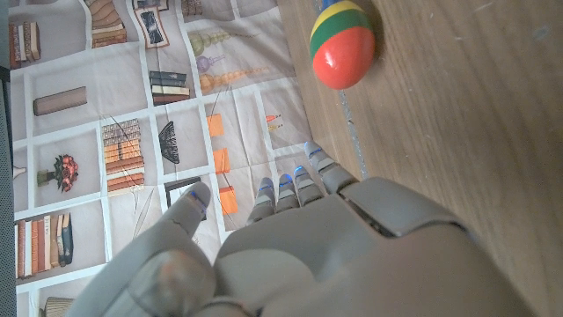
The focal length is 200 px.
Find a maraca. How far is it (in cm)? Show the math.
Pixel: (343, 36)
Opposite edges: (310, 44), (375, 44)
Apparent size = 375 − 310 = 65 px
Real size ≈ 5.3 cm
Depth = focal length × real size / apparent size = 200 × 5.3 / 65 = 16.3 cm
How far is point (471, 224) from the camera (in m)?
0.126
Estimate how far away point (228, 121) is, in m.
0.534
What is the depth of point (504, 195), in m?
0.104
